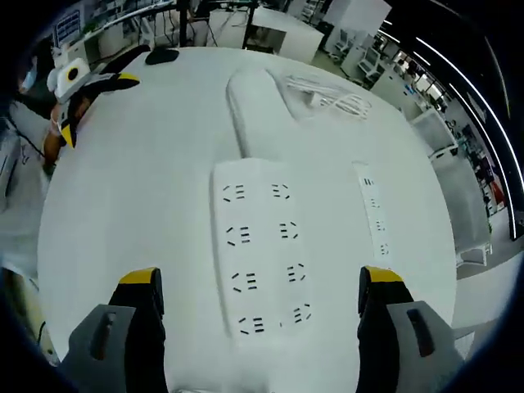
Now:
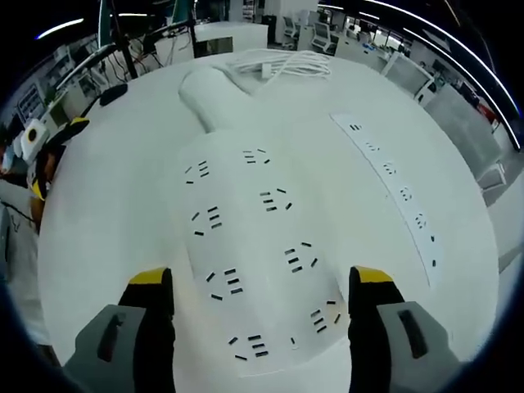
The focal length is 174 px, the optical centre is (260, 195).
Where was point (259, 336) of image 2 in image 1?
[261, 319]
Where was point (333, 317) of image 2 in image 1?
[306, 314]
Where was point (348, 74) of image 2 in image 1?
[382, 120]
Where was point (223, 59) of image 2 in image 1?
[277, 64]
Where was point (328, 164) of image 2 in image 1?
[336, 209]
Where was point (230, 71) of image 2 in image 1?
[281, 82]
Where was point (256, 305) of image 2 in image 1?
[266, 297]
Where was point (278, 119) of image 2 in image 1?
[312, 154]
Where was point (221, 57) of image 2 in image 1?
[276, 60]
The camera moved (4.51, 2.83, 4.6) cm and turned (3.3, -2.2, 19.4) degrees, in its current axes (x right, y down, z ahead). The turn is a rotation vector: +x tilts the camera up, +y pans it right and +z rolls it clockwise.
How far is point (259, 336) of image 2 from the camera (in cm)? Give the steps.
In image 1: (261, 319)
Lens distortion: too large to triangulate
Depth by eye ~ 7.7 cm
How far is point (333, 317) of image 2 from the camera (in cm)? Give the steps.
In image 1: (306, 314)
Lens distortion: too large to triangulate
Depth by eye ~ 8.4 cm
